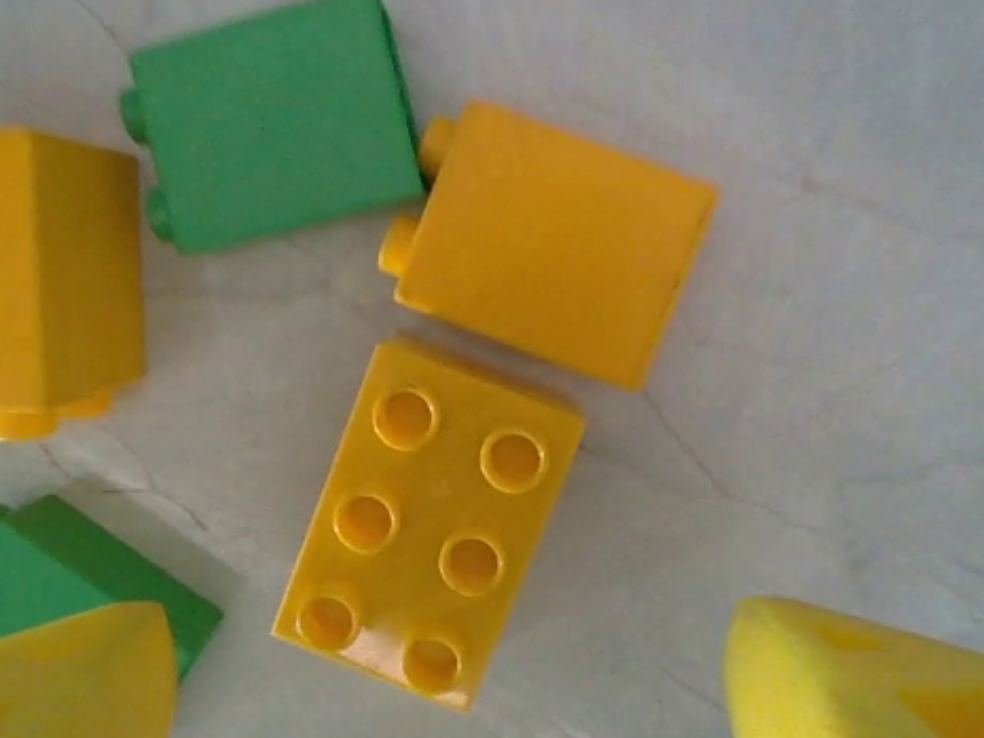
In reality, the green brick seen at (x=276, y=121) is 3.9 centimeters wide.
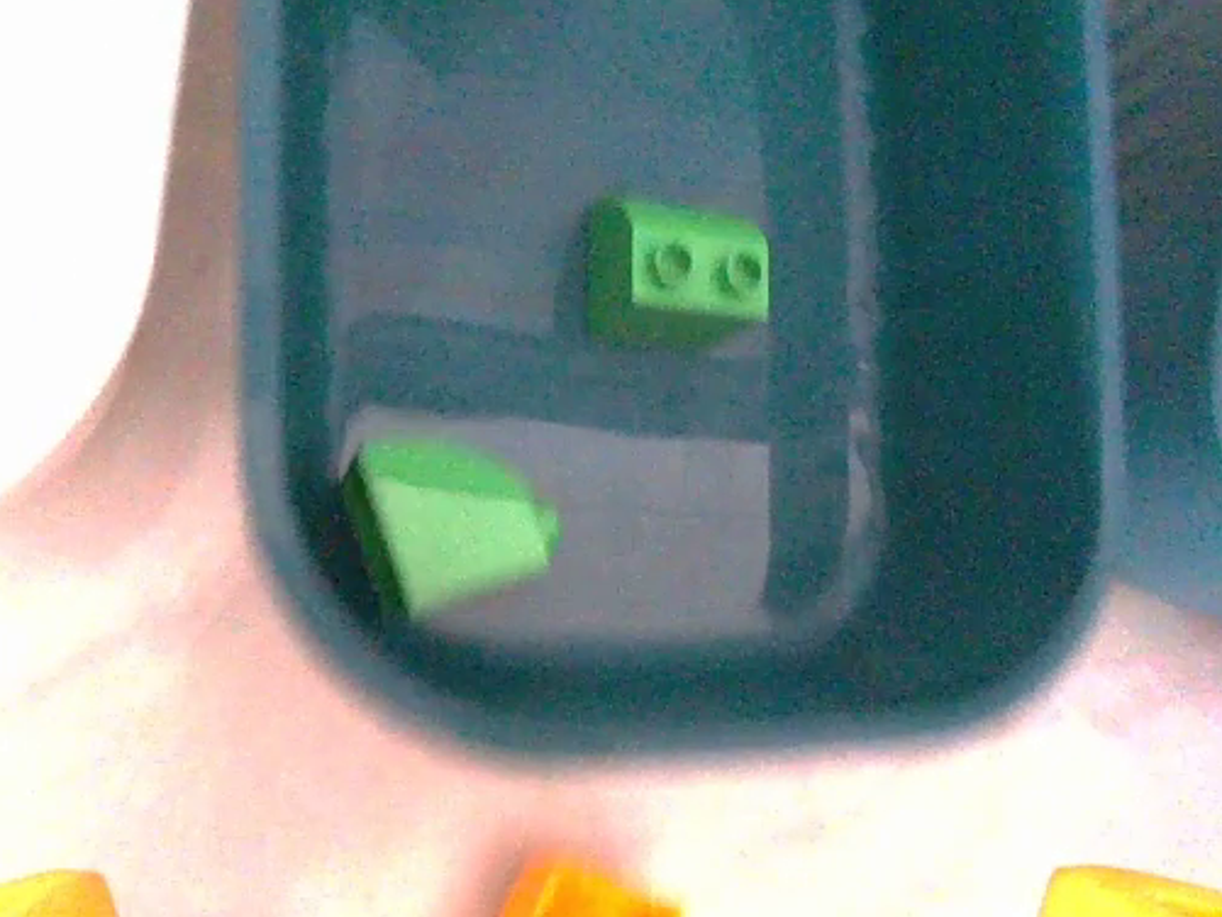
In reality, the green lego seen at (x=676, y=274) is 3.9 centimeters wide.
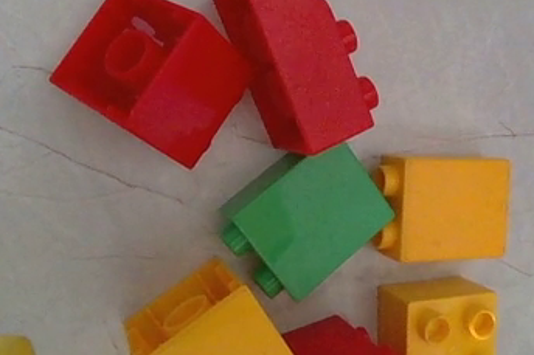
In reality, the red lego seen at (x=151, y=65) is 4.1 centimeters wide.
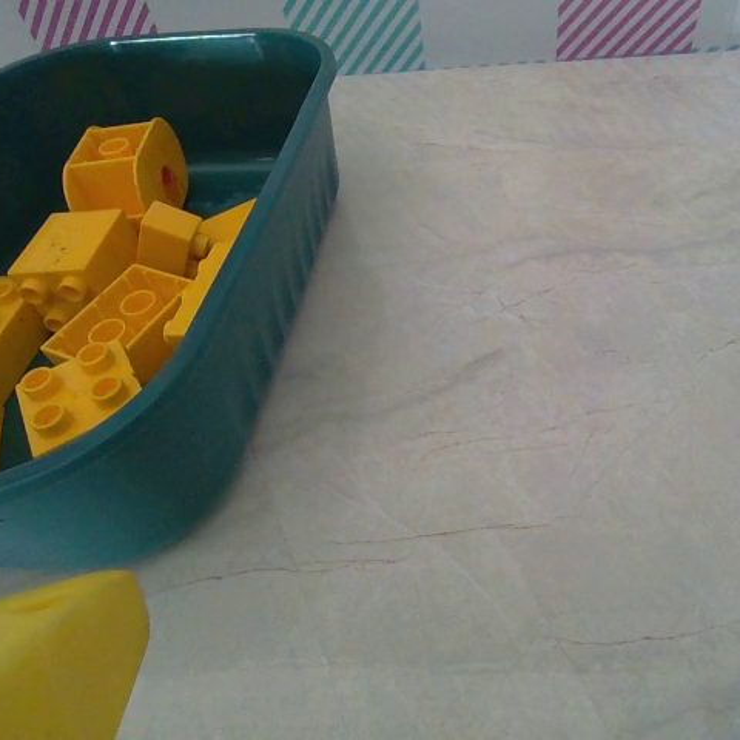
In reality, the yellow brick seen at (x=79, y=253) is 4.8 centimeters wide.
